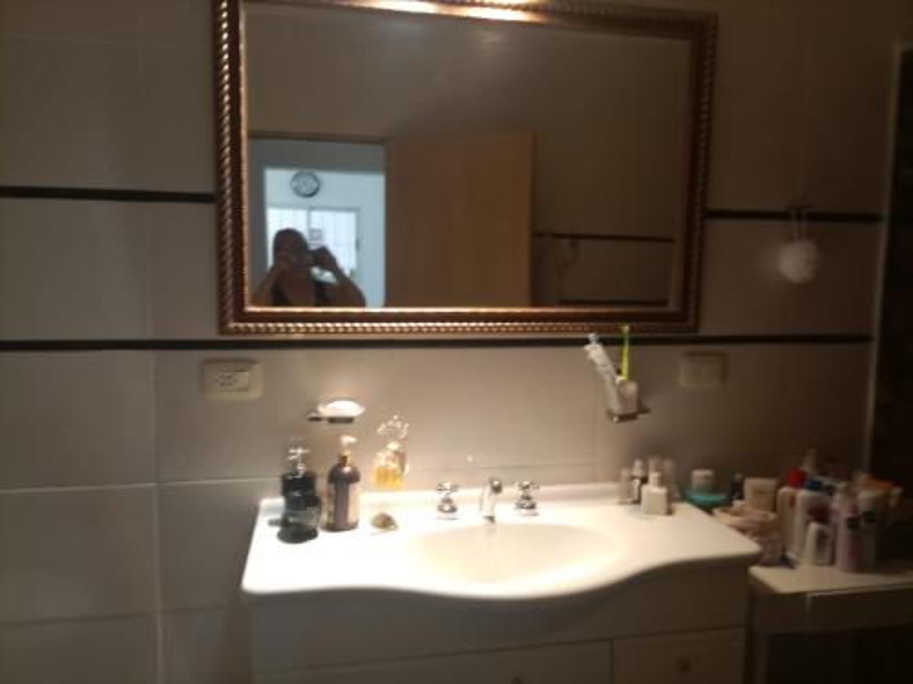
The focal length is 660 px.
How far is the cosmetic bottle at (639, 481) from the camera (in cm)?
146.8
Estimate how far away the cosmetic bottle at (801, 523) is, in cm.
138.3
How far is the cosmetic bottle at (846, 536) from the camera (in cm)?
133.0
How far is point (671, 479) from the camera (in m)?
1.497
